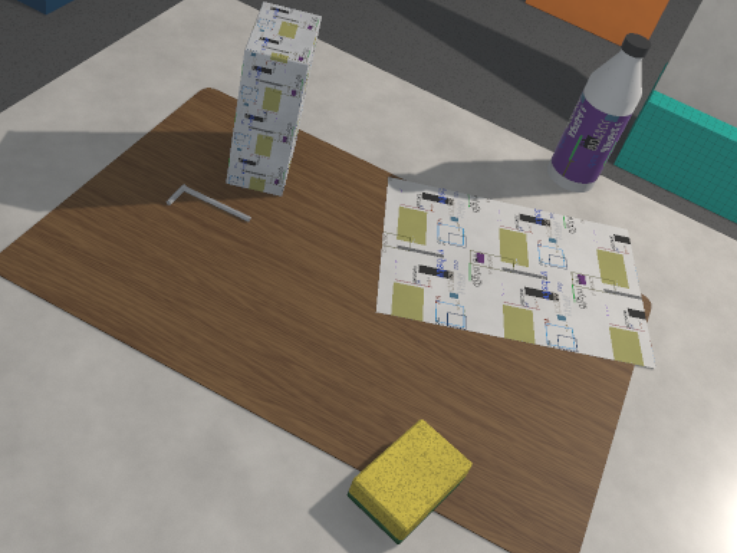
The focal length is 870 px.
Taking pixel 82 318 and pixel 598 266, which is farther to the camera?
pixel 598 266

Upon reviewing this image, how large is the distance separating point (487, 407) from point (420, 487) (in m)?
0.134

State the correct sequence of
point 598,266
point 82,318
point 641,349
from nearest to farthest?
point 82,318, point 641,349, point 598,266

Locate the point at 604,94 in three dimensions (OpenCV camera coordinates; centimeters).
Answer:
(26.7, -20.7, 97.6)

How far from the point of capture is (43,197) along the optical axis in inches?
34.54

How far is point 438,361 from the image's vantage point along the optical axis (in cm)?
84.4

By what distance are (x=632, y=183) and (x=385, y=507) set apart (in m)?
1.990

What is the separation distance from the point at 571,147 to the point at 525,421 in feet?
1.241

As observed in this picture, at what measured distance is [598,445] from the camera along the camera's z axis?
0.817 meters

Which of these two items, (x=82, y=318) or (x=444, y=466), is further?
(x=82, y=318)

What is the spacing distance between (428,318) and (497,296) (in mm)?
89

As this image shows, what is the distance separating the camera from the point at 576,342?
0.900m

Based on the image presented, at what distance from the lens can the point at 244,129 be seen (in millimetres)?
890

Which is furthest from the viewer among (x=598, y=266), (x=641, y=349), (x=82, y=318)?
(x=598, y=266)

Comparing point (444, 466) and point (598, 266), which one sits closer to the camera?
point (444, 466)

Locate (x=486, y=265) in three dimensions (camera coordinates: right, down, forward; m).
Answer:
(0.129, -0.013, 0.949)

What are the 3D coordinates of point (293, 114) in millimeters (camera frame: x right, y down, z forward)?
(-75, -163, 870)

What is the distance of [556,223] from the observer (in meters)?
1.023

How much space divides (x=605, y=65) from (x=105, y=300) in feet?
1.970

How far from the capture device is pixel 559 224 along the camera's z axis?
1.022 m

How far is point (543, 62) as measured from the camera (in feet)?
9.301

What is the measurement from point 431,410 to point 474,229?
26.0cm

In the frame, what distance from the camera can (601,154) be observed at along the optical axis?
1032mm
